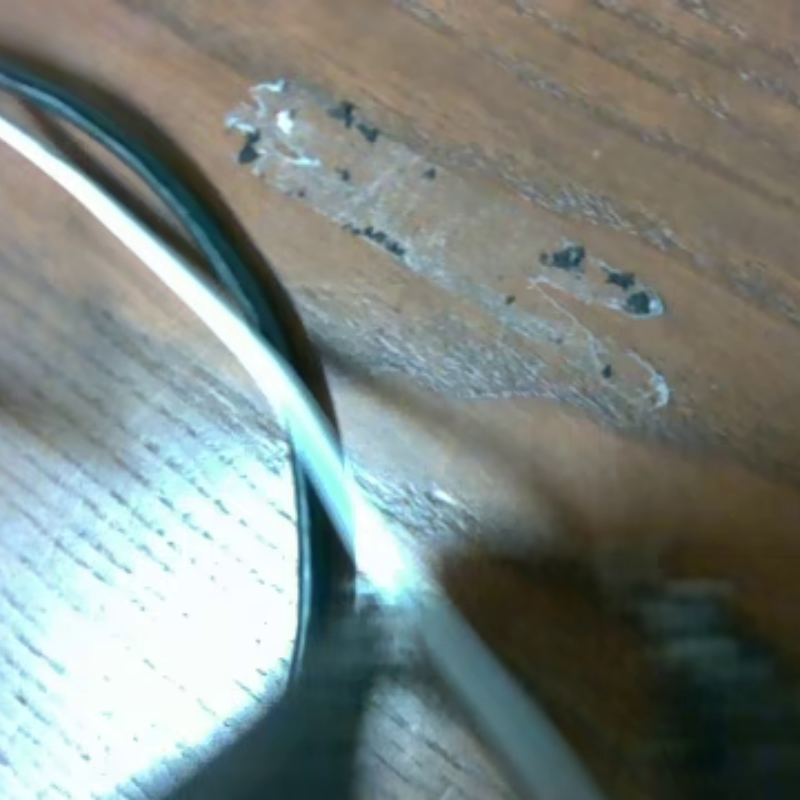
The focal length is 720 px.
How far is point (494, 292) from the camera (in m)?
0.107
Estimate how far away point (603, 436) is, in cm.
10.4
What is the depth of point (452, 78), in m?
0.110
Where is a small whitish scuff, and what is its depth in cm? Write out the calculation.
Location: (498, 252)
Edge pixels: (260, 179), (668, 401)
Size in pixels = sqrt((668 - 260)^2 + (401 - 179)^2) = 464 px
Actual size: about 7.3 cm
Distance = focal length * actual size / size in pixels = 720 * 7.3 / 464 = 11.3 cm
